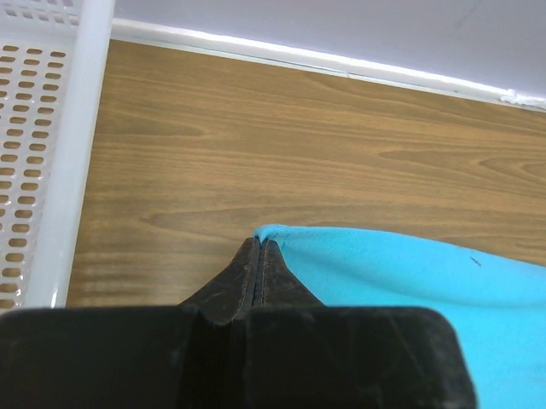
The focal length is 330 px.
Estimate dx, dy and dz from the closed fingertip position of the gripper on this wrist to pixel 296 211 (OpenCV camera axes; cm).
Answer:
(2.2, -1.4, 11.0)

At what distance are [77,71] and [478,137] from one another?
0.323 m

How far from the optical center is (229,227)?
9.72 inches

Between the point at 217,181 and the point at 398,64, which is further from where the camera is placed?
the point at 398,64

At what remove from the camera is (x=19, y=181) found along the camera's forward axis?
0.222 m

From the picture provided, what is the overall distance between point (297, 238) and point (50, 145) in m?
0.184

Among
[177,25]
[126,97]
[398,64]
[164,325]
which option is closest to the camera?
[164,325]

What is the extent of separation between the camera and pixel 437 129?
304 millimetres

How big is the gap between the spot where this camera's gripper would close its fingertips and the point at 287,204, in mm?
113

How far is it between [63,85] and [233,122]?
12.7cm

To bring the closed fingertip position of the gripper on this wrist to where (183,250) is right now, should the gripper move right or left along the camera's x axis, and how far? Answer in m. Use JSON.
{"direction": "left", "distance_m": 0.059}

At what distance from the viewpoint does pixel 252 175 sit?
26.0 cm

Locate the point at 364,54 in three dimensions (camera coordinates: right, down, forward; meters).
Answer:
(0.081, -0.140, 0.301)

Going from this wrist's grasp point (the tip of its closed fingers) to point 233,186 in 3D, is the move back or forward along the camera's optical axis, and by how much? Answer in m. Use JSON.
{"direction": "forward", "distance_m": 0.106}

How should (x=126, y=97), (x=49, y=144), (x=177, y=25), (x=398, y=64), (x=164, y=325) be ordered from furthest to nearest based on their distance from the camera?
(x=398, y=64)
(x=177, y=25)
(x=126, y=97)
(x=49, y=144)
(x=164, y=325)

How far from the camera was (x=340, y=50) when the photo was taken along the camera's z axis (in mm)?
298

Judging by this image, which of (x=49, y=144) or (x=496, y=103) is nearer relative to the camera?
(x=49, y=144)

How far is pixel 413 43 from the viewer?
0.933 ft

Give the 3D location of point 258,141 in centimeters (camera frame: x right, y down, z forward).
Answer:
(-1.3, -5.4, 26.8)

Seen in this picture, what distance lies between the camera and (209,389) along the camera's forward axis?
0.164ft

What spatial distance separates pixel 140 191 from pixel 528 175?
0.343 metres

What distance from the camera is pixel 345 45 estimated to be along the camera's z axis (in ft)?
0.955

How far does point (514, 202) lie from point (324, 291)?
0.703 feet

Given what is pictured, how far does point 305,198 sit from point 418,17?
16.7cm

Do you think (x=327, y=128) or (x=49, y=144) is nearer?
(x=49, y=144)

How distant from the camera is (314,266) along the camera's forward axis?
0.206 m

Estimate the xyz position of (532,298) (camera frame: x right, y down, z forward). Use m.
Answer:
(0.195, 0.068, 0.251)
